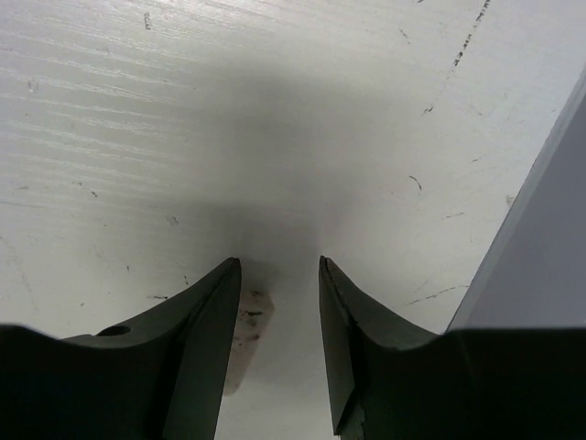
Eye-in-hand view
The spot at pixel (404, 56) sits 12 cm from the camera.
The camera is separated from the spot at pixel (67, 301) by 14 cm.
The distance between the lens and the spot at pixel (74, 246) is 13 cm.
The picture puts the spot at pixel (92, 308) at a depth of 14 cm.
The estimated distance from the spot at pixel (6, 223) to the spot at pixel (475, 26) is 17 cm.
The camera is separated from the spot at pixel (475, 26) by 12 cm.
